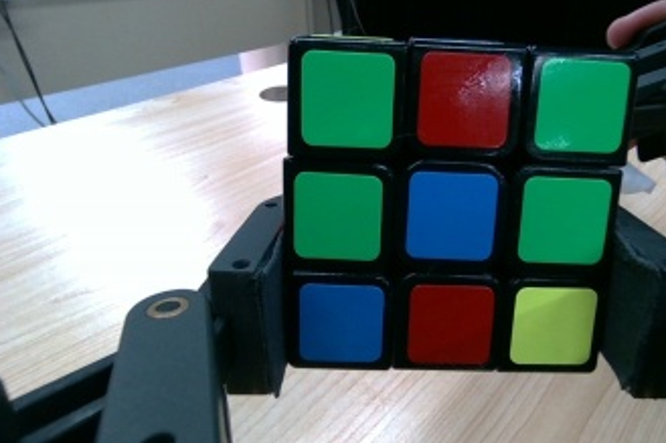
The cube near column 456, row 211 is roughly 0.059 m across.
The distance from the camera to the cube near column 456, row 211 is 0.078 m.
